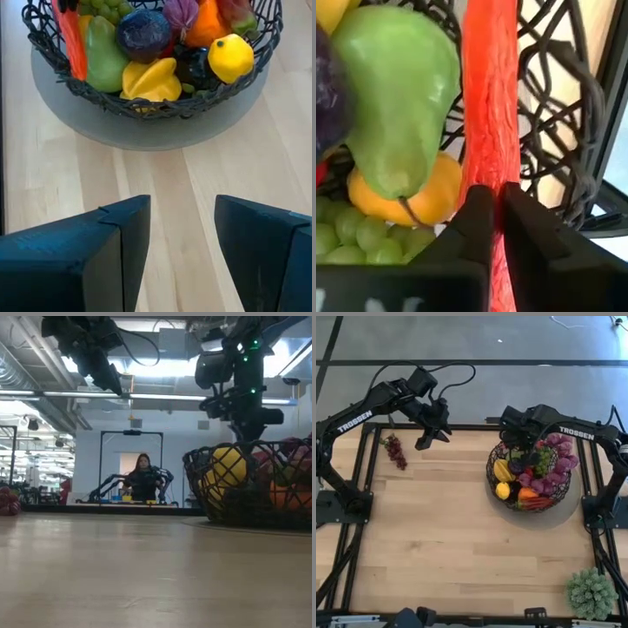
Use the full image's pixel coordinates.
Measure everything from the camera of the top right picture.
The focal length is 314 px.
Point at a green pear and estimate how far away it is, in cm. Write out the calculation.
Location: (397, 96)
Edges: (390, 5), (413, 195)
Size in pixels = sqrt((413 - 390)^2 + (195 - 5)^2) = 191 px
True size ≈ 7.8 cm
Distance = focal length * true size / size in pixels = 314 * 7.8 / 191 = 12.8 cm
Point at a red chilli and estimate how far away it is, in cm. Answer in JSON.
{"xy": [493, 177], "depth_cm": 10.4}
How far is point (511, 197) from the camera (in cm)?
9.5
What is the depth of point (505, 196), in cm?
9.9
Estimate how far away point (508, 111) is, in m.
0.11
